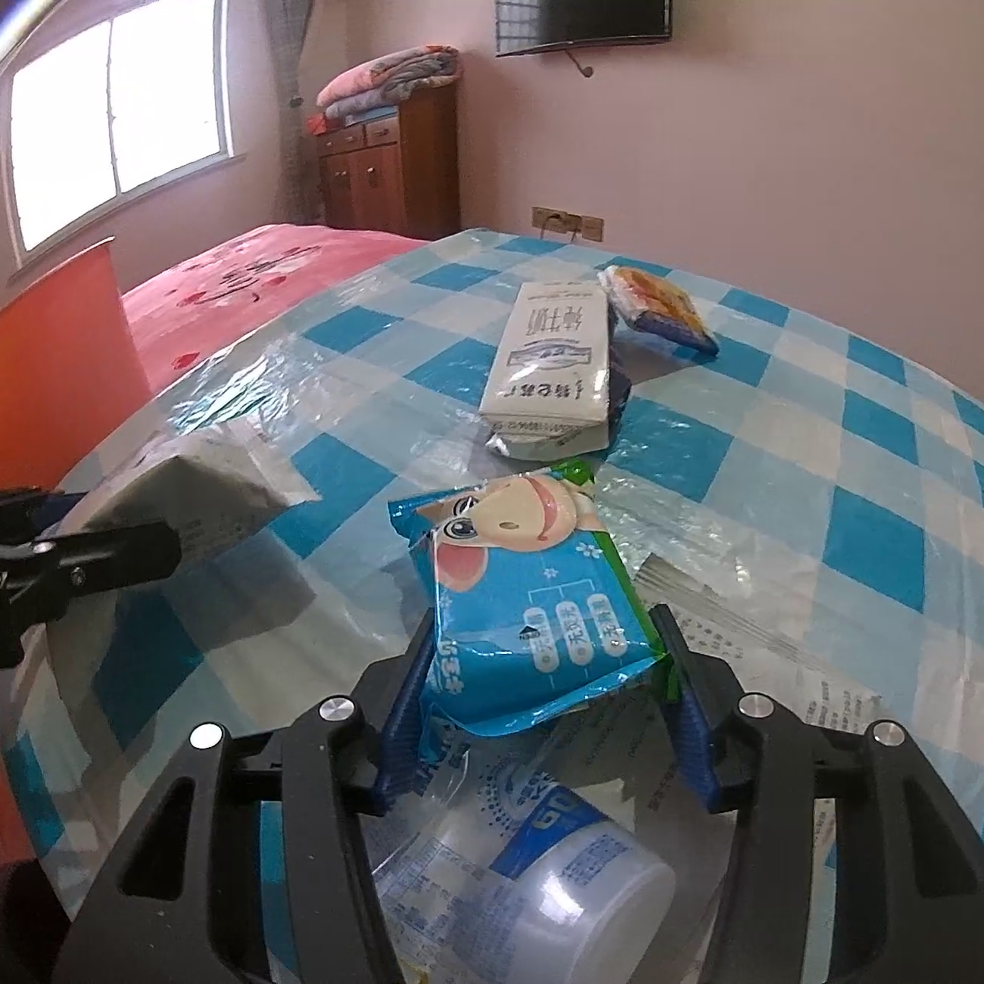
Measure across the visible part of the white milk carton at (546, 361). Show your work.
True size ≈ 5.3 cm
Edge pixels: (494, 361), (608, 361)
Apparent size = 608 - 494 = 114 px
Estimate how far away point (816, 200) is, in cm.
92.7
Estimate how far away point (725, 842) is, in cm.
9.3
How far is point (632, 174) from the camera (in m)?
1.25
